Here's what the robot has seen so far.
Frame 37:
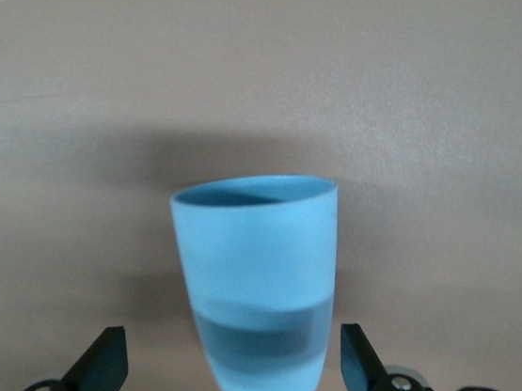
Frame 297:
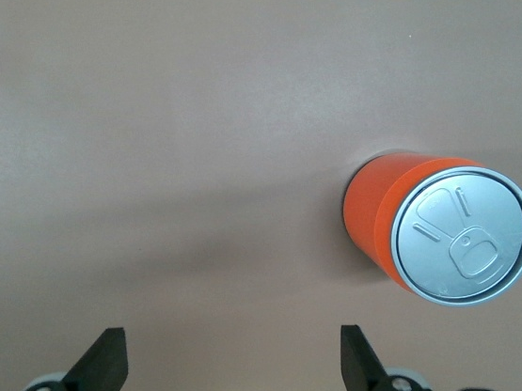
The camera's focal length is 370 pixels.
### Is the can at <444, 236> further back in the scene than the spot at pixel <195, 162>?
nope

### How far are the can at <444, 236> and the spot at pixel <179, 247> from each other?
0.412 meters

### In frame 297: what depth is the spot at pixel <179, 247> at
0.626 meters

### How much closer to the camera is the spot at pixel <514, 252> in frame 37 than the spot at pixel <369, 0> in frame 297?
0.365 meters

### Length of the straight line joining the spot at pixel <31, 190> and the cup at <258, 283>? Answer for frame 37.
0.163 meters

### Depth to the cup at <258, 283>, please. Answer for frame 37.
0.150 meters

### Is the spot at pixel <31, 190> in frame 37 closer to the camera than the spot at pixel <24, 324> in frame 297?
yep

